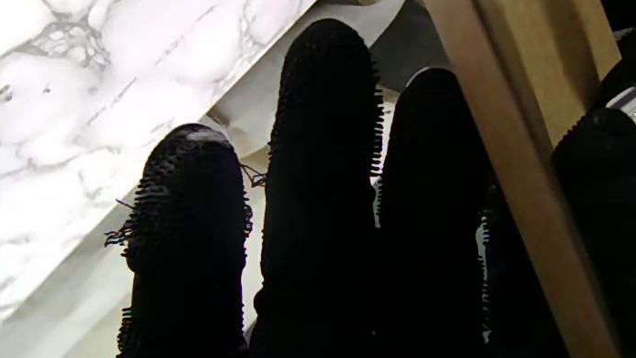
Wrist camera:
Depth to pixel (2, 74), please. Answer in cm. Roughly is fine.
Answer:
The camera is separated from pixel (2, 74) by 23 centimeters.
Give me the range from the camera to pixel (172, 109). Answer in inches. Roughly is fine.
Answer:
Relative to the camera, pixel (172, 109) sits at a depth of 16 inches.
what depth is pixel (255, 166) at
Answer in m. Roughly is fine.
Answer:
The z-distance from the camera to pixel (255, 166) is 0.73 meters.
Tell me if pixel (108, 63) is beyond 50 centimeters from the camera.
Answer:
No
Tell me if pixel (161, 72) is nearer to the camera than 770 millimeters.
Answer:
Yes
